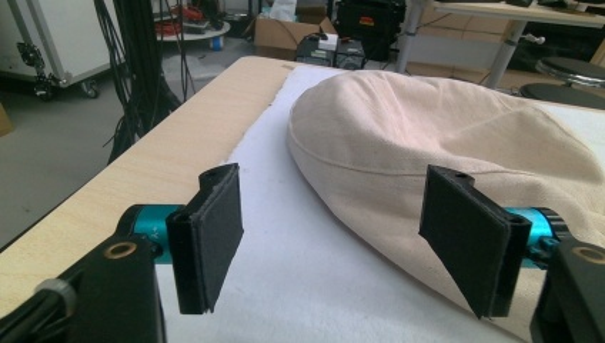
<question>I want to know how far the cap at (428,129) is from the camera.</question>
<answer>24.2 cm</answer>
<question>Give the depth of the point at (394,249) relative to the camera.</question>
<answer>15.4 cm</answer>
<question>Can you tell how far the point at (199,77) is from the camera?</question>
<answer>202.2 cm</answer>
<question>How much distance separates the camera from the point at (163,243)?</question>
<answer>7.5 cm</answer>
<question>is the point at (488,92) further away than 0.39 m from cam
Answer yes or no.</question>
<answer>no</answer>
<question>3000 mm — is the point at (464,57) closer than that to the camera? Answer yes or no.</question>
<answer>yes</answer>
